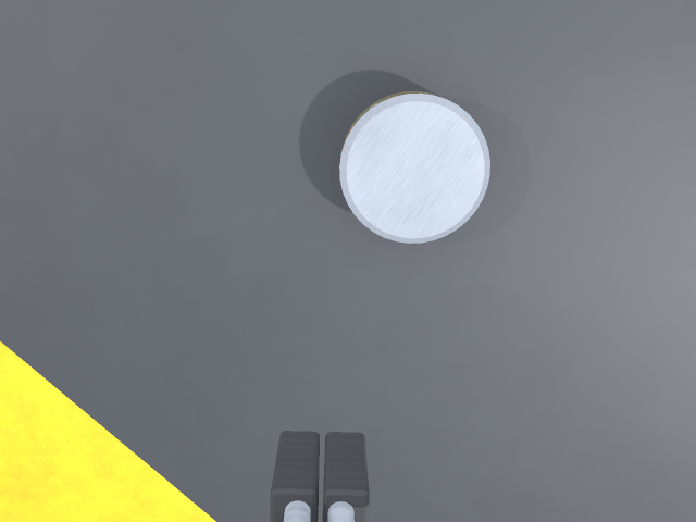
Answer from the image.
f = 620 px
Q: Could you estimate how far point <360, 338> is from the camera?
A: 41.7 centimeters
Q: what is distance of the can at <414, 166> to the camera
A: 34.6 centimeters
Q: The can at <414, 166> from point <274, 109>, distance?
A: 9.4 centimeters
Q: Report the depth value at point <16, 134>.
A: 38.0 centimeters
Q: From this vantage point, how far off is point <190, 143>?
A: 37.9 centimeters
